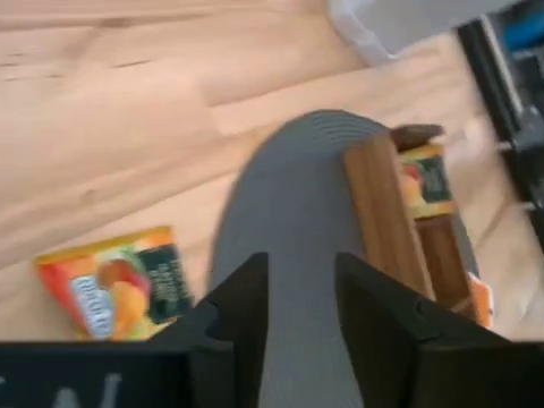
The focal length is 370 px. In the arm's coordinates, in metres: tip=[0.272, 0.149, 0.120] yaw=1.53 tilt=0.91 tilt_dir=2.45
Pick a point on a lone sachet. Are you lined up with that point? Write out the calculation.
Lone sachet: at (115, 297)
Where the gripper would land, going straight down: (154, 300)
Error right in the picture ≈ -0.022 m
Error up in the picture ≈ 0.000 m
Picture right, in the arm's axes = (cos(yaw), sin(yaw)) = (cos(1.53), sin(1.53)) = (0.041, 0.999)
Picture up, in the arm's axes = (-sin(yaw), cos(yaw)) = (-0.999, 0.041)
Move = error right × picture right + error up × picture up = -0.022 × (0.041, 0.999) + 0.000 × (-0.999, 0.041) = (-0.001, -0.022) m
New position = tip + move = (0.272, 0.149) + (-0.001, -0.022) = (0.271, 0.127) m
Distance to move = √((-0.001)² + (-0.022)²) = 0.022 m
Lined up (within 0.02 m)? 0.022 ≥ 0.02, so no
